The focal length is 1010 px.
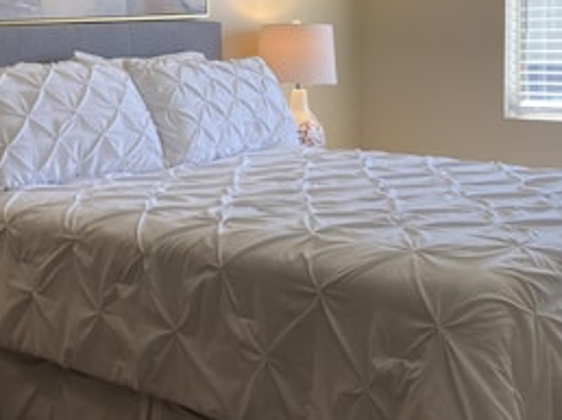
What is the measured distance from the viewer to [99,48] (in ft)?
12.4

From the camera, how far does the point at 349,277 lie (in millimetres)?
2151

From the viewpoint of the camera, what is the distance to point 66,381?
110 inches

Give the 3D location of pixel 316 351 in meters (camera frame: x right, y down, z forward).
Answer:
(0.07, 0.30, 2.18)

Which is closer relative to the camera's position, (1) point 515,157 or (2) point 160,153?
(2) point 160,153

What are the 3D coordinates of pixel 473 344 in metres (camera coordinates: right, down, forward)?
(0.35, 0.25, 1.97)

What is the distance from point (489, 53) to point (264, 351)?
9.53 ft

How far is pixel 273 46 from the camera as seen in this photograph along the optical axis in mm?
4427

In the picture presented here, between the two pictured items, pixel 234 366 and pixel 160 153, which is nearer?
pixel 234 366

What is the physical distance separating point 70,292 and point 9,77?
902 millimetres

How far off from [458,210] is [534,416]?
2.56ft

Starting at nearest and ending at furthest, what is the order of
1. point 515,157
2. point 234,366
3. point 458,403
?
point 458,403 → point 234,366 → point 515,157

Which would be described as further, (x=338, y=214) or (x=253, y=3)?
(x=253, y=3)

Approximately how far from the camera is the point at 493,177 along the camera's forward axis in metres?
3.20

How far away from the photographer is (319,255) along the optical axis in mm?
2236

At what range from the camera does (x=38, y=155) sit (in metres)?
3.08

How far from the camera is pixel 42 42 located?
358cm

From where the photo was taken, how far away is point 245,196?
2.88 meters

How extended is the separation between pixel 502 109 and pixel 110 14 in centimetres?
193

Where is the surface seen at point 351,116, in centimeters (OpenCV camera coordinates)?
(36, -48, 525)

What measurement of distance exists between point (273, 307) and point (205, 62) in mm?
1889

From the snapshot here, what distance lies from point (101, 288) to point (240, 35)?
2268 millimetres

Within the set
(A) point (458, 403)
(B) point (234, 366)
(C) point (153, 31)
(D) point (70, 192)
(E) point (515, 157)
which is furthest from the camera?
(E) point (515, 157)
